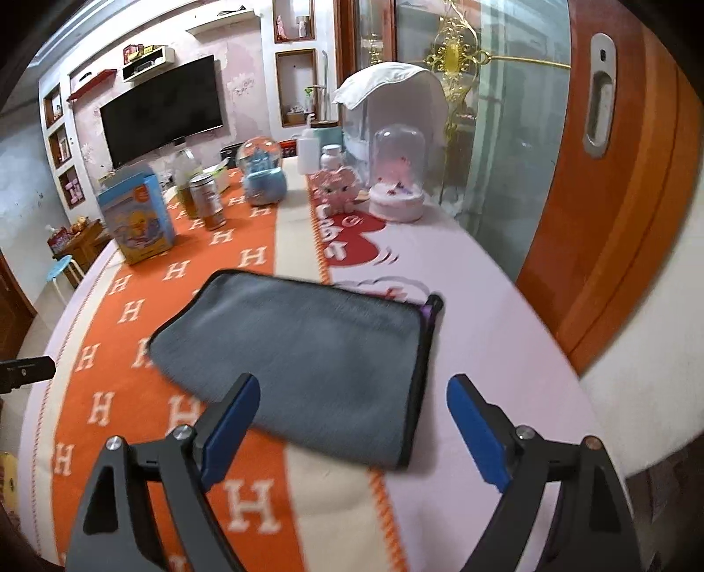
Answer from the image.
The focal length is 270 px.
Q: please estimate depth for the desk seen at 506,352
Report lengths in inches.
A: 10.6 in
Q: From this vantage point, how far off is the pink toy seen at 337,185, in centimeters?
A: 46.2 cm
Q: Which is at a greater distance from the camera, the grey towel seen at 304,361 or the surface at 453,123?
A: the surface at 453,123
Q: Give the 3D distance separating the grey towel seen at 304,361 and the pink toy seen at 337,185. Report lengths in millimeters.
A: 343 mm
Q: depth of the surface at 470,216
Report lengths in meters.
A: 0.678 m
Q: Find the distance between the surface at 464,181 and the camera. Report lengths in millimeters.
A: 626 mm
